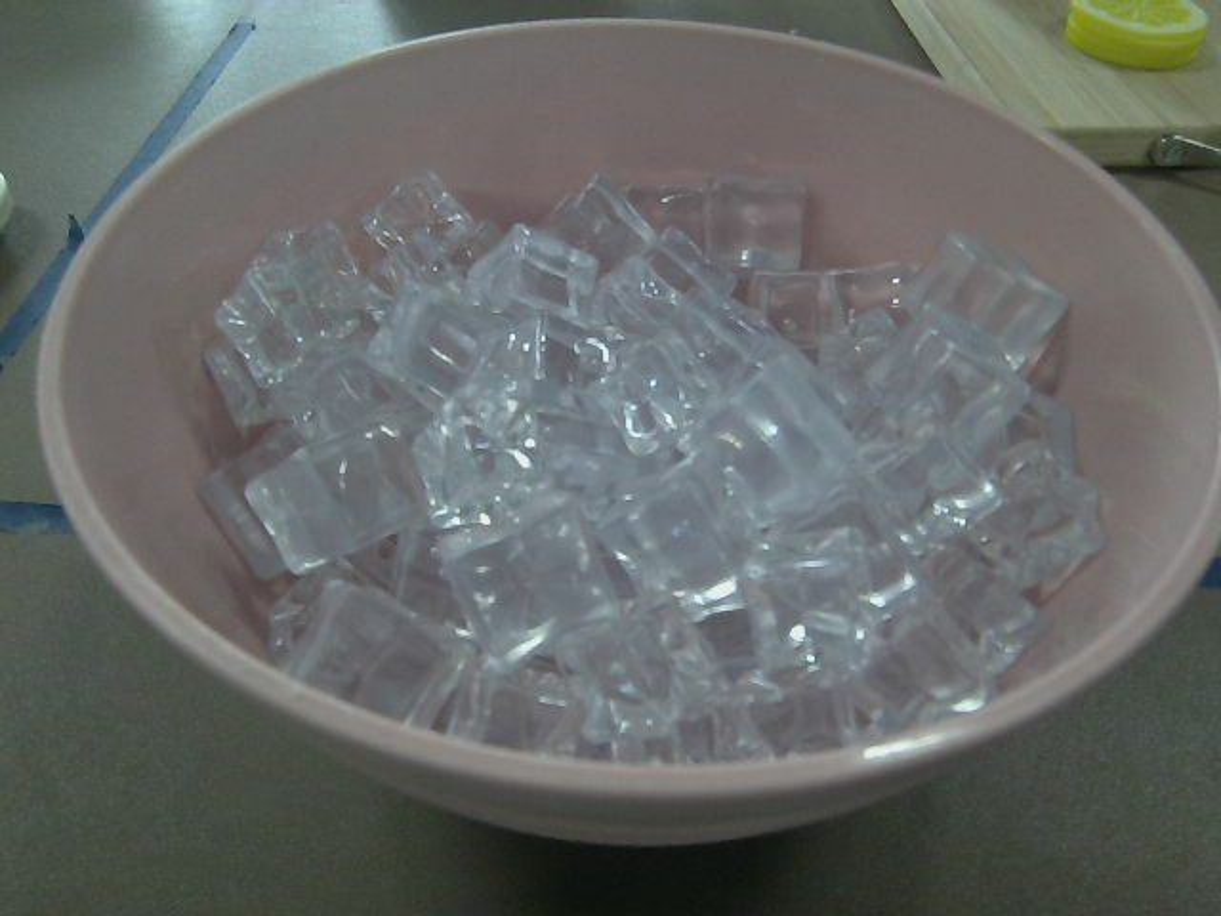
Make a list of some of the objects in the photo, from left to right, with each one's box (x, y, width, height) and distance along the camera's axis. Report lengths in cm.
- pink bowl: [38, 21, 1183, 822], 21.4 cm
- clear ice cube: [198, 427, 105, 153], 16.9 cm
- clear ice cube: [204, 340, 71, 89], 18.2 cm
- clear ice cube: [216, 223, 154, 164], 18.7 cm
- clear ice cube: [244, 410, 180, 164], 15.9 cm
- clear ice cube: [279, 578, 190, 149], 13.9 cm
- clear ice cube: [362, 172, 115, 78], 21.9 cm
- clear ice cube: [366, 282, 138, 126], 18.6 cm
- clear ice cube: [437, 494, 181, 176], 15.1 cm
- clear ice cube: [467, 223, 132, 96], 19.9 cm
- clear ice cube: [540, 174, 116, 95], 22.3 cm
- clear ice cube: [595, 466, 149, 147], 15.8 cm
- clear ice cube: [628, 185, 78, 63], 23.6 cm
- clear ice cube: [704, 176, 105, 95], 23.2 cm
- wooden cutting board: [891, 0, 330, 166], 41.1 cm
- clear ice cube: [902, 233, 166, 137], 19.3 cm

